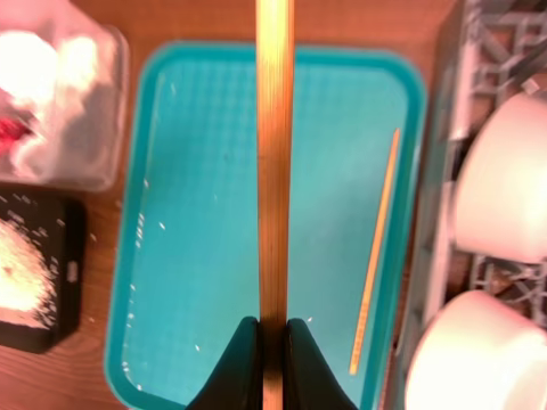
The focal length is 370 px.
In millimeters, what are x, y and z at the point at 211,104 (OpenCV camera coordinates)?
(-68, -110, 402)

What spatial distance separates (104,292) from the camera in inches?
17.37

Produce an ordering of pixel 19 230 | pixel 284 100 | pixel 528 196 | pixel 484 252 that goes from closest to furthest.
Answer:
pixel 284 100 → pixel 528 196 → pixel 484 252 → pixel 19 230

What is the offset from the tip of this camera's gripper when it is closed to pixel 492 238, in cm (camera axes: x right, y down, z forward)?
(14.4, -1.2, 14.7)

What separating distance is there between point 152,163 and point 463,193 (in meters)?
0.322

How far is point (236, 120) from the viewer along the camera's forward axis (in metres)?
0.394

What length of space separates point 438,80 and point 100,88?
0.357 m

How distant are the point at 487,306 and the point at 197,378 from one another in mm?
303

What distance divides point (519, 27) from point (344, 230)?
0.228m

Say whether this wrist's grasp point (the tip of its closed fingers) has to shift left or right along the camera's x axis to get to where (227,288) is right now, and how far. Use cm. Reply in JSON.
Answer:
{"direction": "left", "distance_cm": 4.9}

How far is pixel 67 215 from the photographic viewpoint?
1.430 feet

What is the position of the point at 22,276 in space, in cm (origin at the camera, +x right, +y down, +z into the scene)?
(-31.3, 8.9, 45.6)

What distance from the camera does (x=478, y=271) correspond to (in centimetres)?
32.7

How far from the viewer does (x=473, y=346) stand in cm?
23.7

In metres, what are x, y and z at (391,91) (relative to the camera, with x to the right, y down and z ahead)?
(0.113, -0.108, 0.353)

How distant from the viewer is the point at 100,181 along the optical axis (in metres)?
0.433

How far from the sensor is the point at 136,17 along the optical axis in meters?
0.428

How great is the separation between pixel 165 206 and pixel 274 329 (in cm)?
35.2

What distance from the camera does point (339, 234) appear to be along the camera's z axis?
366 mm

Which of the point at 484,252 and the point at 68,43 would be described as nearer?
the point at 484,252

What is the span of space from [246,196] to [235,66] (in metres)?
0.140

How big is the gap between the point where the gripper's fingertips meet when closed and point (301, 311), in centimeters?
29.3

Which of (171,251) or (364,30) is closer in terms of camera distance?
(364,30)

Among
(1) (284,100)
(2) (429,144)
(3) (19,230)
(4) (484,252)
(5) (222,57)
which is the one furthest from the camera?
(3) (19,230)

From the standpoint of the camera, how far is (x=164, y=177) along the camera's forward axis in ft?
1.370

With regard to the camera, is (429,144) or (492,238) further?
(429,144)

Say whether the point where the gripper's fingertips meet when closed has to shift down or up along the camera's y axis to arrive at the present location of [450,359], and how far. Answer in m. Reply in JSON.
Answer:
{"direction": "down", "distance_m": 0.064}
